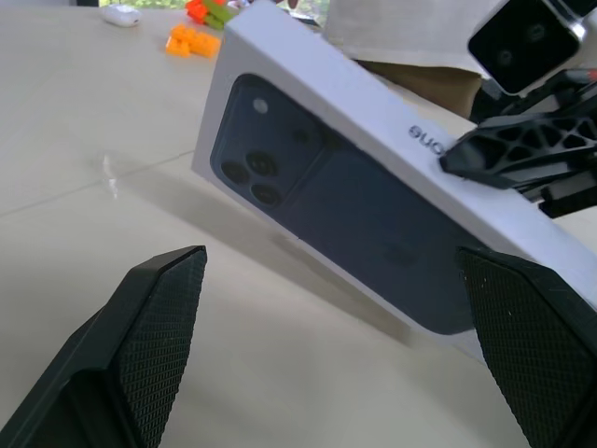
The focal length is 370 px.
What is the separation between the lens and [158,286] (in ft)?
0.234

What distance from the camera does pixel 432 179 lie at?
142 millimetres

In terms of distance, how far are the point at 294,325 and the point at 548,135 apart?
15.7 cm

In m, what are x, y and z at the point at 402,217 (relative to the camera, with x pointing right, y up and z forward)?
(0.046, 0.004, 0.161)

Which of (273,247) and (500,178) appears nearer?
(500,178)

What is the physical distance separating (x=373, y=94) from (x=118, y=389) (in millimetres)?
137

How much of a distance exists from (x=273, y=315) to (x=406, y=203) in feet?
0.347

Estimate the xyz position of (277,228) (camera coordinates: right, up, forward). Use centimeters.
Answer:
(-1.2, -0.1, 20.8)

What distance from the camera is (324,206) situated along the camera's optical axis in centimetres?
17.9

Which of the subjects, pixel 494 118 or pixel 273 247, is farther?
pixel 273 247

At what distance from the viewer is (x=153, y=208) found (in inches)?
9.98

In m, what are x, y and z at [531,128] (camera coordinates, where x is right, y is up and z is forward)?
(0.093, 0.039, 0.145)

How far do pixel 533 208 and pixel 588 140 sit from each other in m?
0.033

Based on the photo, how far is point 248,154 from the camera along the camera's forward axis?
17.9 cm

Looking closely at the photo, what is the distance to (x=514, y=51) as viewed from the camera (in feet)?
0.592

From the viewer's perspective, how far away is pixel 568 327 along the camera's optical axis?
0.201ft

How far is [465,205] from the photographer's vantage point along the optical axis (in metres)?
0.142

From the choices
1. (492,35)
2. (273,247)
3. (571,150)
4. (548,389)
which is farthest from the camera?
(273,247)

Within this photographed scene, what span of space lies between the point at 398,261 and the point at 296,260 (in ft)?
0.311

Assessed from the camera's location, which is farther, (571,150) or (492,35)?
(492,35)

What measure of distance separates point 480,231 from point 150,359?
13.0cm

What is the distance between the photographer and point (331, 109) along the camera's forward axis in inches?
5.65

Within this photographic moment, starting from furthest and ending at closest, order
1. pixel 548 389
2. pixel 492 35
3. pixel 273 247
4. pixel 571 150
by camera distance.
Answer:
pixel 273 247 → pixel 492 35 → pixel 571 150 → pixel 548 389
